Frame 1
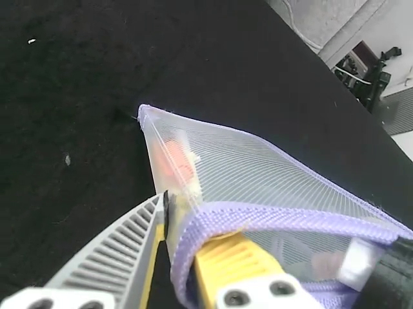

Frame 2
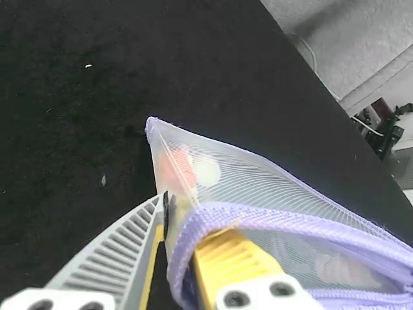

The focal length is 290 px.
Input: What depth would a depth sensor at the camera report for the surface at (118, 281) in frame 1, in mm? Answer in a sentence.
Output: Looking through the camera, the surface at (118, 281) in frame 1 is about 84 mm away.
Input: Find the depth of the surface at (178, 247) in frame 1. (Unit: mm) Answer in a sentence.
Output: Relative to the camera, the surface at (178, 247) in frame 1 sits at a depth of 108 mm.
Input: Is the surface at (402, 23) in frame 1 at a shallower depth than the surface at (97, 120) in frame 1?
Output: No
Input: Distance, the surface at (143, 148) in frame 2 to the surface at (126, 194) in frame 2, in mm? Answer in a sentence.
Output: The actual distance between the surface at (143, 148) in frame 2 and the surface at (126, 194) in frame 2 is close to 48 mm.
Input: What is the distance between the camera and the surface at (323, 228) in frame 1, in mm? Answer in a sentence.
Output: The camera depth at the surface at (323, 228) in frame 1 is 113 mm.
